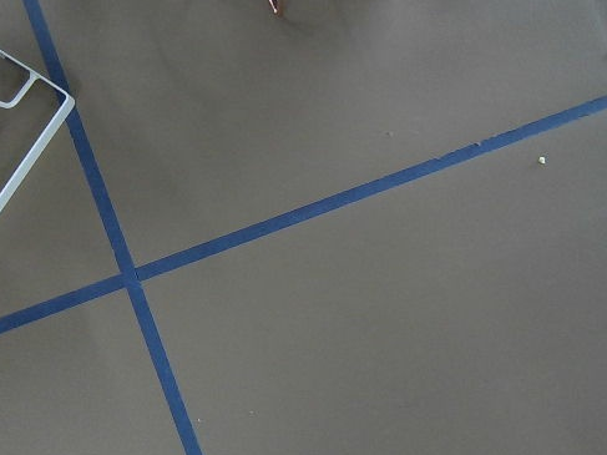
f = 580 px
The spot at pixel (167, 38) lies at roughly 41.2 centimetres from the camera.
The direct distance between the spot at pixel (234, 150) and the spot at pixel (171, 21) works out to 10.2 centimetres.
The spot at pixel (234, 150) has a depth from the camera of 41.1 centimetres.
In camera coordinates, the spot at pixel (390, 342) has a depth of 41.3 centimetres.
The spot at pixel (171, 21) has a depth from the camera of 41.2 centimetres.
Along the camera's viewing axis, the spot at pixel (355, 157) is 41.7 centimetres out.
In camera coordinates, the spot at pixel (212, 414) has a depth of 40.2 centimetres.
